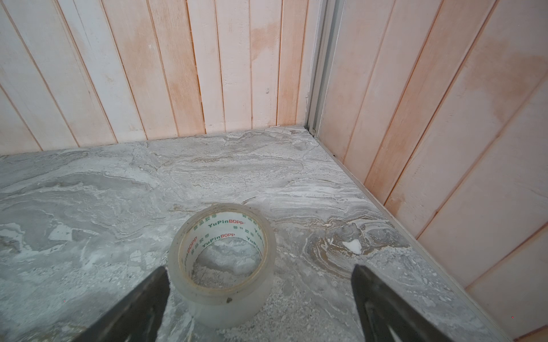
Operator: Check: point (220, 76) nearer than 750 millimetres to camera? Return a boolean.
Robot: True
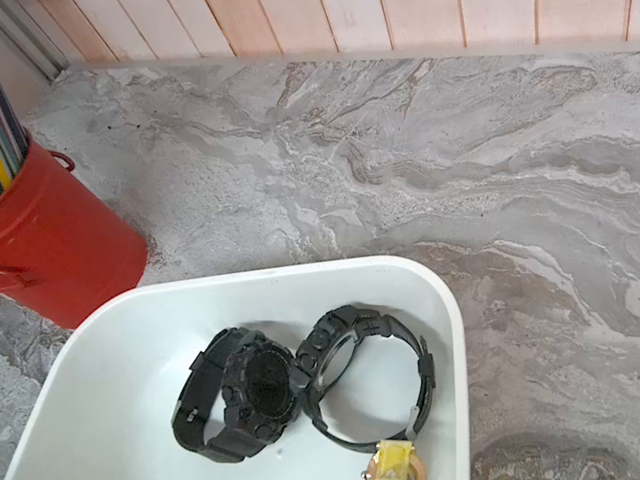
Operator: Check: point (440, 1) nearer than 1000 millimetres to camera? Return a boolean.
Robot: True
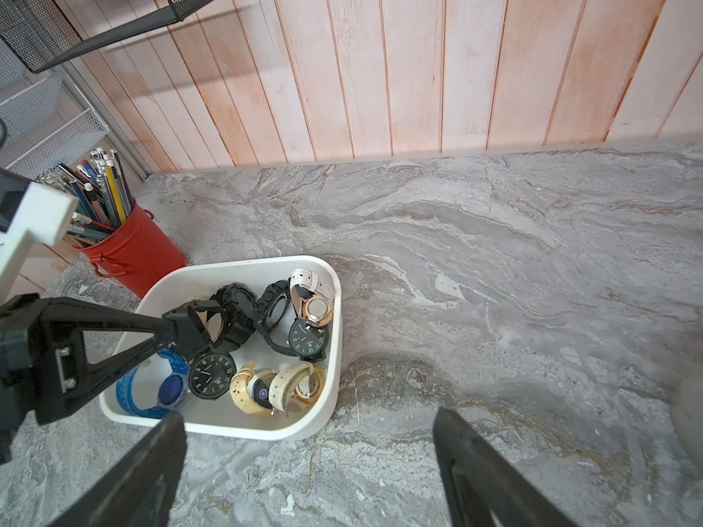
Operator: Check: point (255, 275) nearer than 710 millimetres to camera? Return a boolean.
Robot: True
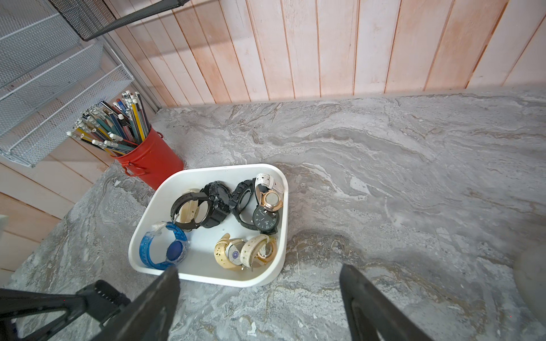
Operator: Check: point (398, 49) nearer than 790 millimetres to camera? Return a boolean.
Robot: True
